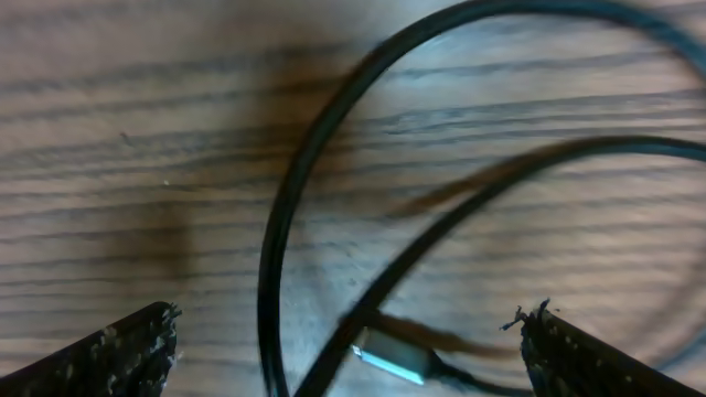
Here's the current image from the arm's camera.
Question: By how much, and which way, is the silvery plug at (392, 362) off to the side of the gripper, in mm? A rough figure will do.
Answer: 13 to the right

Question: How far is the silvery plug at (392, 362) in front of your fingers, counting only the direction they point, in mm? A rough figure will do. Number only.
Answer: 6

